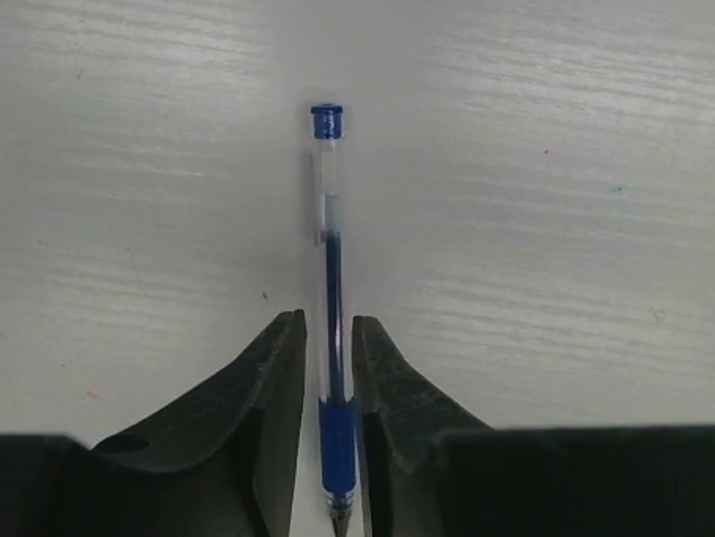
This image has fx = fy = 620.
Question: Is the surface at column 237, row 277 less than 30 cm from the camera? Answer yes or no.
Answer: Yes

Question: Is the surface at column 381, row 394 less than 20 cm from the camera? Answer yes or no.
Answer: Yes

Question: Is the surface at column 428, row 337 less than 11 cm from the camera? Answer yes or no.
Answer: No

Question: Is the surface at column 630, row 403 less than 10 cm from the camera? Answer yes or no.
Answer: No

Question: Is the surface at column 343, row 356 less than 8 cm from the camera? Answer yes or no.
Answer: No

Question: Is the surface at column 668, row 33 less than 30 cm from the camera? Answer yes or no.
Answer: Yes

